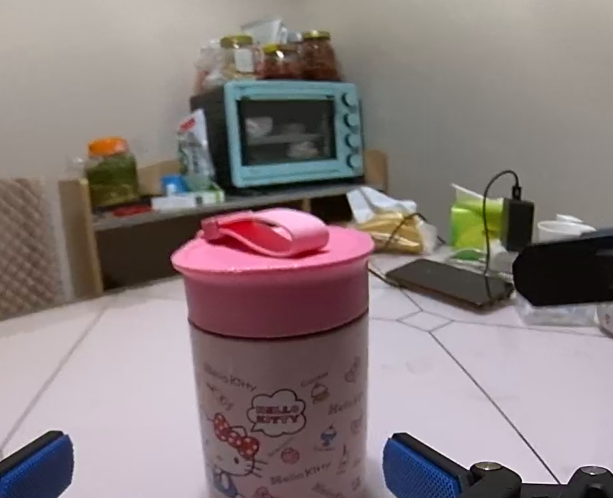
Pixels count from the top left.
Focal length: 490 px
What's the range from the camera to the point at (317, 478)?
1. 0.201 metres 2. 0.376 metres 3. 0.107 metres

1.

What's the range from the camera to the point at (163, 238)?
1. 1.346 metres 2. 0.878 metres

1.

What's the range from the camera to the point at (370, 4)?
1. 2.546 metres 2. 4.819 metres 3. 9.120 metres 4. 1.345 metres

4.

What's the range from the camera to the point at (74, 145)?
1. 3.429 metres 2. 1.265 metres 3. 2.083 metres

2.

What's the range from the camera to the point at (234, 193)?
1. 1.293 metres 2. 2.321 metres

1.

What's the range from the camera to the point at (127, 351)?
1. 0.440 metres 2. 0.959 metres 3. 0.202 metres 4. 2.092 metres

1.

